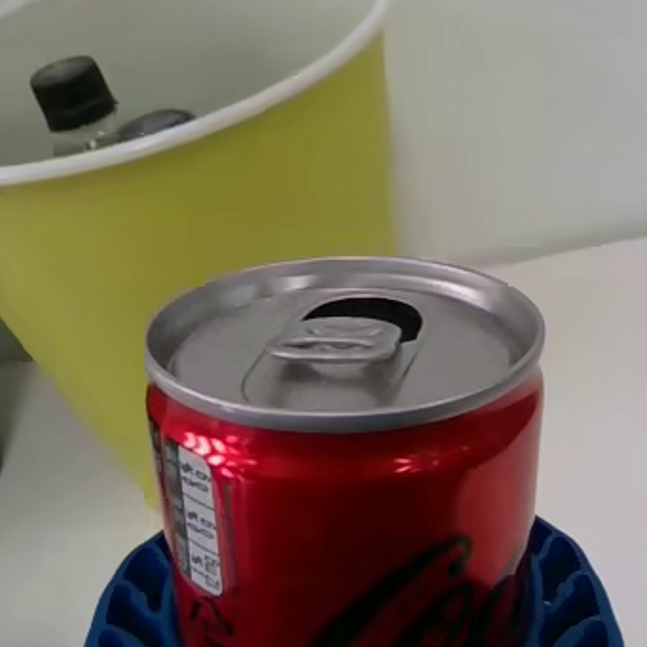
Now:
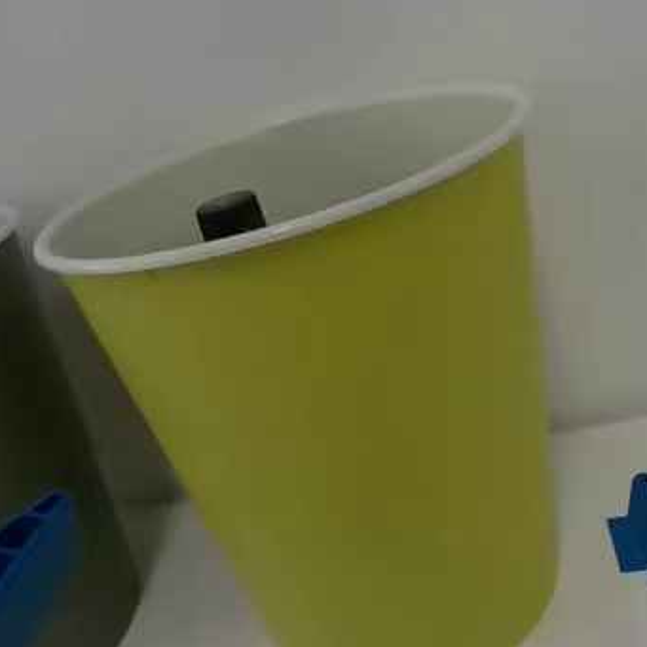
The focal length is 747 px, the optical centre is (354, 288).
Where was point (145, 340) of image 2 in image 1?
out of view
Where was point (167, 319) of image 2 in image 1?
[15, 231]
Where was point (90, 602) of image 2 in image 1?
out of view
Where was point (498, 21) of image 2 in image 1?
out of view
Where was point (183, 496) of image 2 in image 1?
[36, 355]
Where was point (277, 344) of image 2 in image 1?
[136, 254]
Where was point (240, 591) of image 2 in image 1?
[105, 448]
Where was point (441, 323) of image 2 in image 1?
[299, 225]
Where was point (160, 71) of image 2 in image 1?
out of view
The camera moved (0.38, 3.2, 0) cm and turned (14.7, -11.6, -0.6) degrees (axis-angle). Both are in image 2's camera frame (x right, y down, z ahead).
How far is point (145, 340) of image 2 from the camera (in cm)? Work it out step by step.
In image 1: out of view, so can't triangulate
Depth ≈ 25.3 cm
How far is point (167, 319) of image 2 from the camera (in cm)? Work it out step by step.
In image 1: (15, 231)
Lens distortion: small
Without the rotation = (15, 231) rotated by (-14.7, 11.6, 0.6) degrees = (181, 420)
Disparity in y = 420 − 319 = 101 px
Pixels from centre = 420 − 288 = 132 px
Depth = (focal length × move down − pixels from centre × move ahead) ÷ disparity = (747 × 3.2 − 132 × 0) ÷ 101 = (2390.4 − 0) ÷ 101 = 2390.4 ÷ 101 = 23.7 cm
